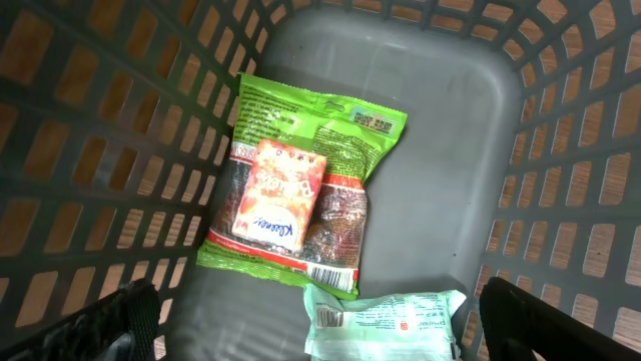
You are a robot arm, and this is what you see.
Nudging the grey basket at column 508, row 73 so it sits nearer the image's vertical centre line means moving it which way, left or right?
Left
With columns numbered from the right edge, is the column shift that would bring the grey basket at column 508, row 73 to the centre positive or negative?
Positive
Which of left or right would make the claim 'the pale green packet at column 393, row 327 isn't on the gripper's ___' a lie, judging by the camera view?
Right
